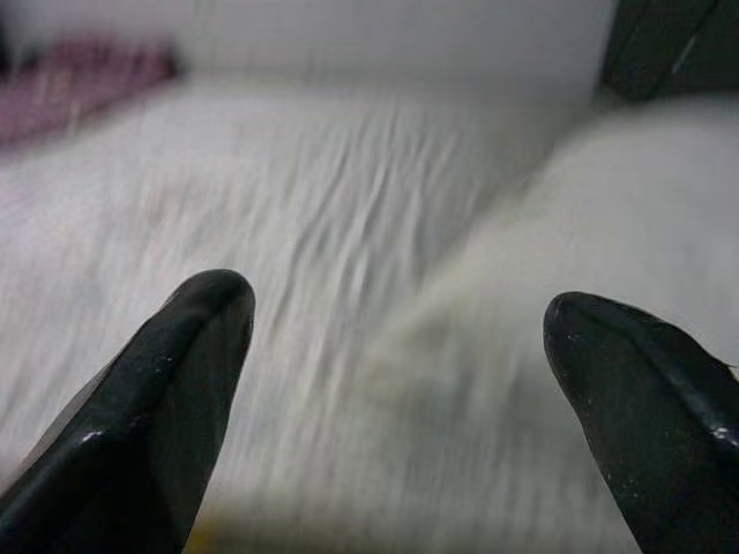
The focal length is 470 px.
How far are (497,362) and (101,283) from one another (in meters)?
0.438

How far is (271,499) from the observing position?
0.311 meters

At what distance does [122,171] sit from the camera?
809mm

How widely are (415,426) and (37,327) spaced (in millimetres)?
377

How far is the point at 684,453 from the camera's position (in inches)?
2.47

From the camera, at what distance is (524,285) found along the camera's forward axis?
32.6 centimetres

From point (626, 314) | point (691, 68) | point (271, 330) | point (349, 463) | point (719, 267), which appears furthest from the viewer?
point (691, 68)

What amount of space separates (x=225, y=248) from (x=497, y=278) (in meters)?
0.368

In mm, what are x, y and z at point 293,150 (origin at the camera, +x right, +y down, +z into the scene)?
(-150, -244, 911)

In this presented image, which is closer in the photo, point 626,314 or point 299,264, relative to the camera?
point 626,314

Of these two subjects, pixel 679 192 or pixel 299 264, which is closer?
pixel 679 192

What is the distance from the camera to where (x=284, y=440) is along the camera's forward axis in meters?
0.348

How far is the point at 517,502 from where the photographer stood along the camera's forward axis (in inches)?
12.22

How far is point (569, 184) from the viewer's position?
1.407ft

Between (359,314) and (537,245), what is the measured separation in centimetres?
19.5

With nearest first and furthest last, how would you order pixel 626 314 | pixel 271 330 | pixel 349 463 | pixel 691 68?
pixel 626 314, pixel 349 463, pixel 271 330, pixel 691 68

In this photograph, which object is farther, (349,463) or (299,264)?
(299,264)

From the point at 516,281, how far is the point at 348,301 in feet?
0.689

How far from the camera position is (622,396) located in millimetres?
76

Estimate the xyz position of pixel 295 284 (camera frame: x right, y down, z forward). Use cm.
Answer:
(-8.5, 0.9, 52.4)

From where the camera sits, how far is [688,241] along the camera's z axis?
0.305 meters

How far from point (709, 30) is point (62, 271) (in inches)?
42.72

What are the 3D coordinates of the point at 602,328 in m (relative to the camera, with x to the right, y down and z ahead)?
(0.040, 0.009, 0.082)
